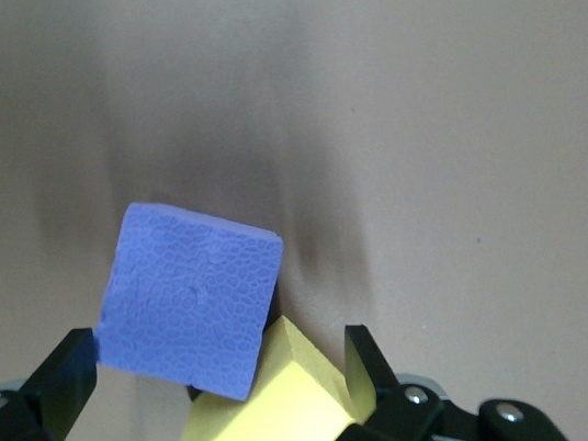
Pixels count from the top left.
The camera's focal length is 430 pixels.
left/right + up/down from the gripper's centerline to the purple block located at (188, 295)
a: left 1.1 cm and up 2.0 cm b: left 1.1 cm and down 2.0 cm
a
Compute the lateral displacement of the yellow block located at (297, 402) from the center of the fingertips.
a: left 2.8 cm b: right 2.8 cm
b
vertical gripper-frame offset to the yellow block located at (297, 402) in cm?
Down 1.7 cm.
